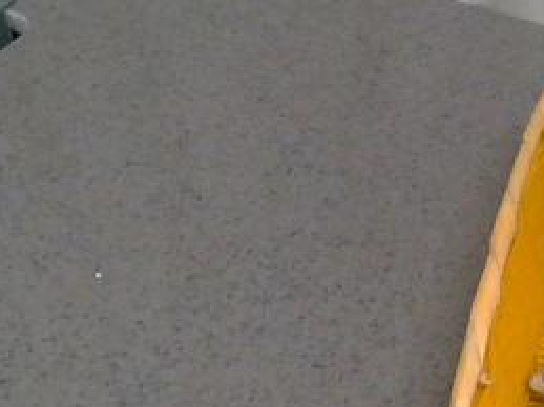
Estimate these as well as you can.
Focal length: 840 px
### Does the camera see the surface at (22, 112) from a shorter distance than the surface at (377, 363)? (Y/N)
N

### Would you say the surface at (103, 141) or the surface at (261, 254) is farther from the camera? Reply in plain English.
The surface at (103, 141).

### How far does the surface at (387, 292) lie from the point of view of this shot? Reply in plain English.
Roughly 438 millimeters from the viewpoint.

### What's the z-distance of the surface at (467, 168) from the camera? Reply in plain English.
The depth is 519 millimeters.

